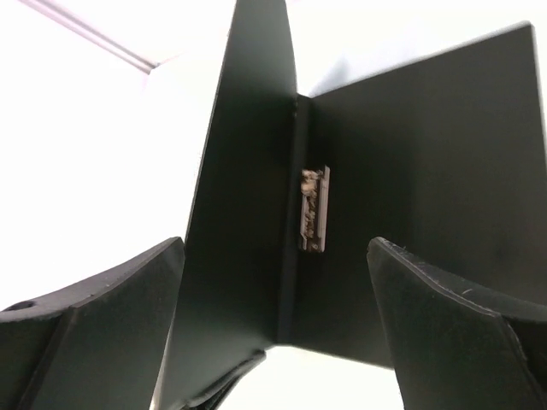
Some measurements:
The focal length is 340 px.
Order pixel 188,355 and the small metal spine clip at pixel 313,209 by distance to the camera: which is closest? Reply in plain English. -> Pixel 188,355 is nearer.
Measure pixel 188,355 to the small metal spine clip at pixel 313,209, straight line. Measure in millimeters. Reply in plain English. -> It comes to 226 mm.
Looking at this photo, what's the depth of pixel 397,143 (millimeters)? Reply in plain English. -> Looks like 348 mm.
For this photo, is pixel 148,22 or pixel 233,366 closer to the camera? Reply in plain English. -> Pixel 233,366 is the nearer one.
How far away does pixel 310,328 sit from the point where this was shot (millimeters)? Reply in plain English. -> Looks like 358 mm.
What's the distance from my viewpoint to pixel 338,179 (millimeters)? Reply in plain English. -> Roughly 382 mm from the viewpoint.
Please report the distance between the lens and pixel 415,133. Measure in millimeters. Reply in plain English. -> Depth: 338 mm.
